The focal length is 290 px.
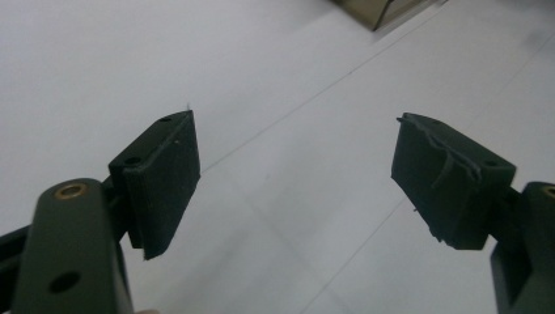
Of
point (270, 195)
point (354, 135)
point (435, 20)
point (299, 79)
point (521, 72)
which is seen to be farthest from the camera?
point (435, 20)

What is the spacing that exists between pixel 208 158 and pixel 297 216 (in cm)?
6.4

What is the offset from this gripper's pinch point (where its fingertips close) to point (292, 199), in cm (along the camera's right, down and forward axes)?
(0.4, 2.9, 5.8)

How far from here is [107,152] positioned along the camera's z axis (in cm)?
17.0

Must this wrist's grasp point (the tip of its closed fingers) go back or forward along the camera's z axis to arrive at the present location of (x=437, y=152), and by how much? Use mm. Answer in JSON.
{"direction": "back", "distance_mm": 22}

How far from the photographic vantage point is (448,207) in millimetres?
81

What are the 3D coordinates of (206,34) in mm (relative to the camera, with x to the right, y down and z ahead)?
(-59, -101, 234)

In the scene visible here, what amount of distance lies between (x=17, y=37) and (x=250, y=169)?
0.683 ft

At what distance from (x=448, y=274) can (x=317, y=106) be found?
0.129m

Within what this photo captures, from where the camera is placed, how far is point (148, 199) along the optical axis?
0.075 meters

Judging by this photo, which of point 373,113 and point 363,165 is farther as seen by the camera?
point 373,113

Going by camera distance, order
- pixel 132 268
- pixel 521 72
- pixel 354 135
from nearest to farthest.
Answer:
pixel 132 268 < pixel 354 135 < pixel 521 72

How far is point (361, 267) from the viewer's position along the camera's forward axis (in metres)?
0.150

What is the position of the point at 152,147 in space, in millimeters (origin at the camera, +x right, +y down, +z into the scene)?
(-36, -3, 82)

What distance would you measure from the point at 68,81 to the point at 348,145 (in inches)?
7.79

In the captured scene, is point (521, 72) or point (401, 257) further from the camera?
point (521, 72)

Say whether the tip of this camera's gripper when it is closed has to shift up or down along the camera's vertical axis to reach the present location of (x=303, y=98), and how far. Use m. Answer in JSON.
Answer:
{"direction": "up", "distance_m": 0.038}

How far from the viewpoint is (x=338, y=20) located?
0.262 meters

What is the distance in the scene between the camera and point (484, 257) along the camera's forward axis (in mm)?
160

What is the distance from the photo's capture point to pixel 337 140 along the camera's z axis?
19.1cm

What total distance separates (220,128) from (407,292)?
0.143 m

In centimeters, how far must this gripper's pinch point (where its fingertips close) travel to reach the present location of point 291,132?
8.4

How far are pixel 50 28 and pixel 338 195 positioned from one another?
9.95 inches

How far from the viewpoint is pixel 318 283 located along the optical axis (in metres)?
0.144

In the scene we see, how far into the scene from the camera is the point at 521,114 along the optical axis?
22.3 cm

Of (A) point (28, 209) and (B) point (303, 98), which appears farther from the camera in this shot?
(B) point (303, 98)

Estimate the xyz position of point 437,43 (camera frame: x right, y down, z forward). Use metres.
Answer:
(0.147, -0.104, 0.259)
